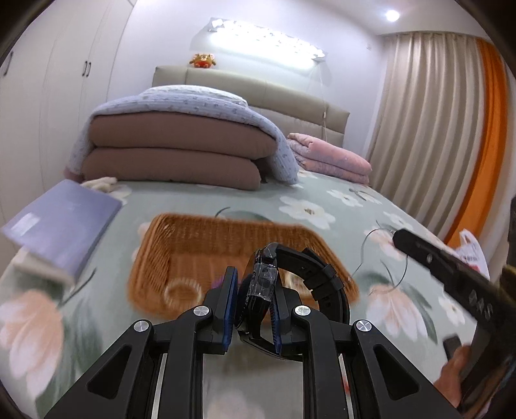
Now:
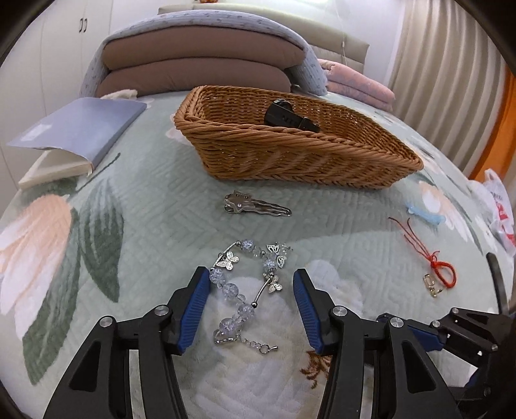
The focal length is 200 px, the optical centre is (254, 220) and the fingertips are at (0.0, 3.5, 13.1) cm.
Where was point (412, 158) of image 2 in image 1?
[347, 286]
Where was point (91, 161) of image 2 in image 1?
[72, 275]
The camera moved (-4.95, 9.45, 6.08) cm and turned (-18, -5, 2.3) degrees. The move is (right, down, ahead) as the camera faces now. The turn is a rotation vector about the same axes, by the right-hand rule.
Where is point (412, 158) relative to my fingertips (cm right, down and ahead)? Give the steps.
Match in image 1: (347, 286)
Lens distortion: too large to triangulate
Depth by eye ≈ 19.2 cm
Right of the camera ≈ 21.1 cm
Down from the camera ≈ -8.3 cm
From the fingertips = (right, down, depth) - fingertips = (21.1, -8.3, 19.2) - (0.0, 3.5, 13.1) = (21.1, -11.8, 6.1) cm
Between the fingers? no
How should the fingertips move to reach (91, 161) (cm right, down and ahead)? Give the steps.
Match in image 1: (72, 275)
Lens distortion: too large to triangulate
Depth by eye ≈ 16.7 cm
Right of the camera ≈ -19.1 cm
Down from the camera ≈ -6.9 cm
From the fingertips = (right, down, depth) - fingertips = (-19.1, -6.9, 16.7) - (0.0, 3.5, 13.1) = (-19.1, -10.4, 3.6) cm
Between the fingers? no
